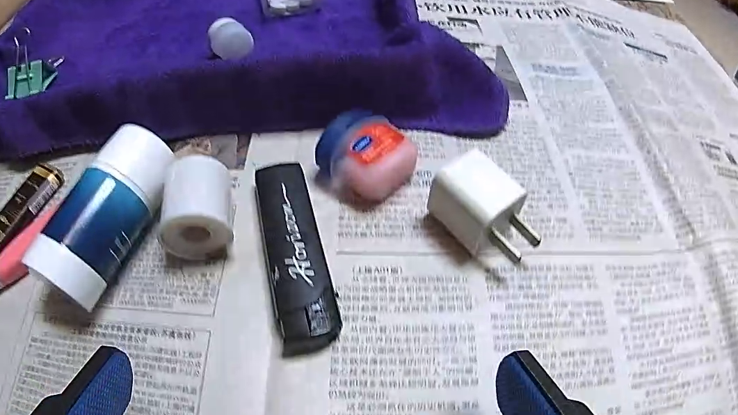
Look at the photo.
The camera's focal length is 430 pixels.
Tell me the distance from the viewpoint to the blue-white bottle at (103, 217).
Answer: It's roughly 15.1 centimetres from the lens.
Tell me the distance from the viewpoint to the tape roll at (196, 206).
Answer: It's roughly 15.1 centimetres from the lens.
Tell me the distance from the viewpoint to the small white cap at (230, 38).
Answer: It's roughly 22.7 centimetres from the lens.
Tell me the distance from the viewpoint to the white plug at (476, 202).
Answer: It's roughly 14.6 centimetres from the lens.
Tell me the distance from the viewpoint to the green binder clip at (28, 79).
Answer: It's roughly 24.8 centimetres from the lens.
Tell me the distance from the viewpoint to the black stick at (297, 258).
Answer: It's roughly 15.4 centimetres from the lens.
